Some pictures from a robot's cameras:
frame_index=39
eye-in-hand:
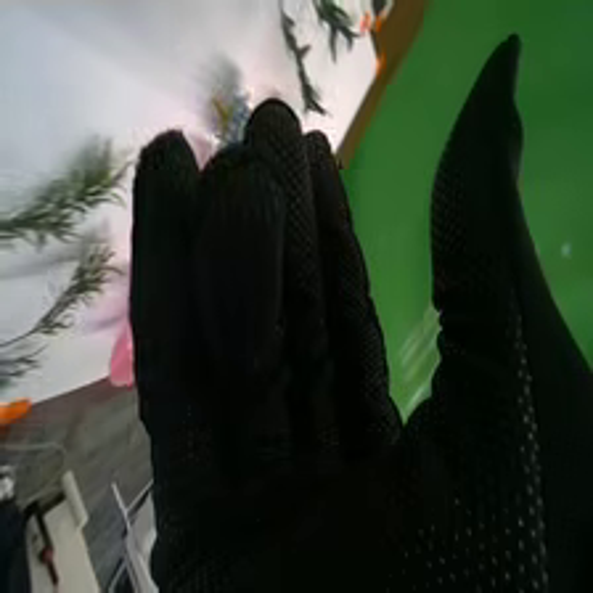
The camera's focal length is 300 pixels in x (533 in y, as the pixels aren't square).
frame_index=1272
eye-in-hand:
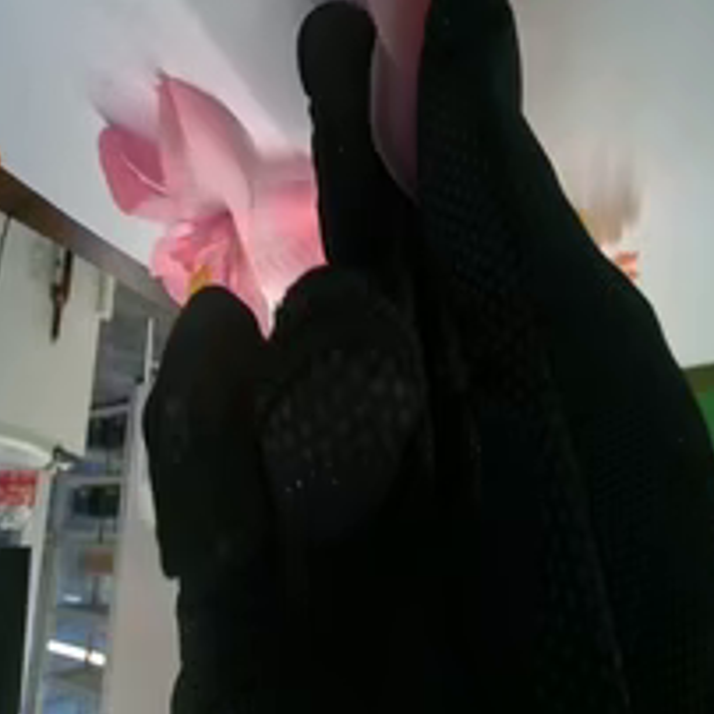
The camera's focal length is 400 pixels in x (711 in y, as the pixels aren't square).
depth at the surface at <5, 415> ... 159.8cm
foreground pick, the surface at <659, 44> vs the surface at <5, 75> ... The surface at <659, 44>
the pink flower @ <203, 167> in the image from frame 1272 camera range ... 14.5cm
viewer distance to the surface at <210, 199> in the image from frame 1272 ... 15.5cm
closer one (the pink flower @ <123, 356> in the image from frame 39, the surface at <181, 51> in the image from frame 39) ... The surface at <181, 51> in the image from frame 39
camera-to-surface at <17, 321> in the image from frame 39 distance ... 18.8cm
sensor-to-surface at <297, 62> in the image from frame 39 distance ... 26.6cm
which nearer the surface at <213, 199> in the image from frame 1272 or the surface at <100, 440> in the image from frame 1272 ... The surface at <213, 199> in the image from frame 1272
